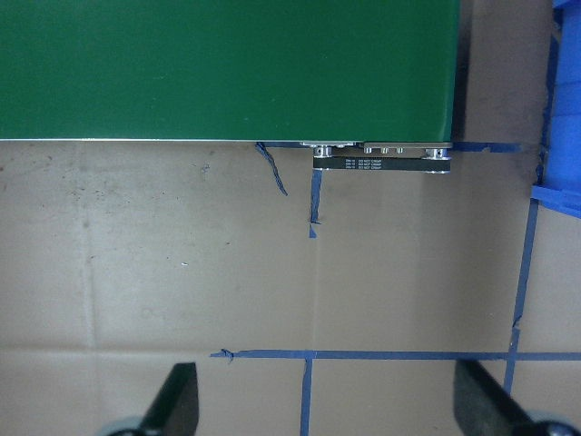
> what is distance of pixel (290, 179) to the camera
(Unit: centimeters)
Somewhere near 44.8cm.
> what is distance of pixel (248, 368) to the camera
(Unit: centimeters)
Somewhere near 48.8cm.
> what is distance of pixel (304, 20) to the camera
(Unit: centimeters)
Somewhere near 35.4cm.
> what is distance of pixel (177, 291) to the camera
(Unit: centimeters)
Somewhere near 46.9cm.
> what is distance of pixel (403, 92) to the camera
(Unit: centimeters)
Somewhere near 36.6cm.
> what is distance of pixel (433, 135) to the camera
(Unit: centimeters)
Somewhere near 37.3cm.
